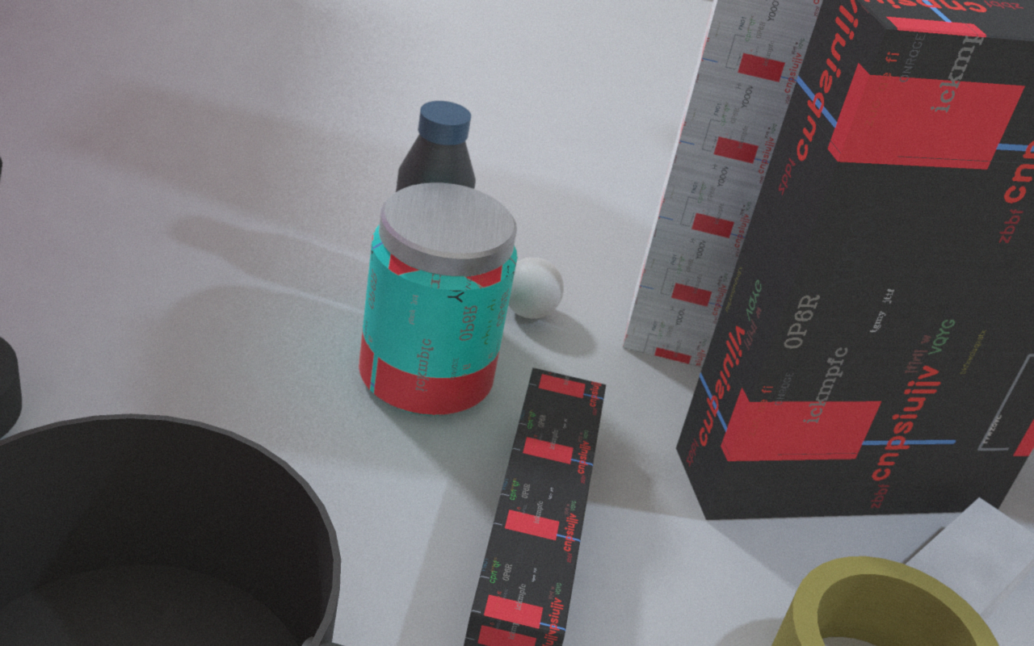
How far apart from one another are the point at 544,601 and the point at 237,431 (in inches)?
8.24

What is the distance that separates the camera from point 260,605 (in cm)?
55.1

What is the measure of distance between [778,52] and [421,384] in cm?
26.6

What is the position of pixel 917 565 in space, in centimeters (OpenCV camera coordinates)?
(20.7, 12.5, 60.9)

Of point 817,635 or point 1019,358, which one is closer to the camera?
point 817,635

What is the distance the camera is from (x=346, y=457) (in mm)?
643

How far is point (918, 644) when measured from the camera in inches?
22.88

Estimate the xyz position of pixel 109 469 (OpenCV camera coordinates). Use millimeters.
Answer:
(-180, 65, 520)

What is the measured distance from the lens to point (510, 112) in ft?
3.305

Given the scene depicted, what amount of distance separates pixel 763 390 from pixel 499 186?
0.366 meters

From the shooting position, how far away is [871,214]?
1.762 ft

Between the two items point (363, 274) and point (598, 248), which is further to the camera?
point (598, 248)

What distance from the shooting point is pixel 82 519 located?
53.1 cm

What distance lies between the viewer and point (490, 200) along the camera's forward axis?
662 mm

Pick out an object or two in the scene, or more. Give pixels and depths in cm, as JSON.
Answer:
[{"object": "ball", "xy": [535, 288], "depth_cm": 74.7}, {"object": "box", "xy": [539, 516], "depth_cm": 57.9}]

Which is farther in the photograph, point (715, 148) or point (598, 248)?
point (598, 248)

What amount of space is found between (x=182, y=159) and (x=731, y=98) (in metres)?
0.419

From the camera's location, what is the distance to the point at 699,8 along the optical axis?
4.202 ft
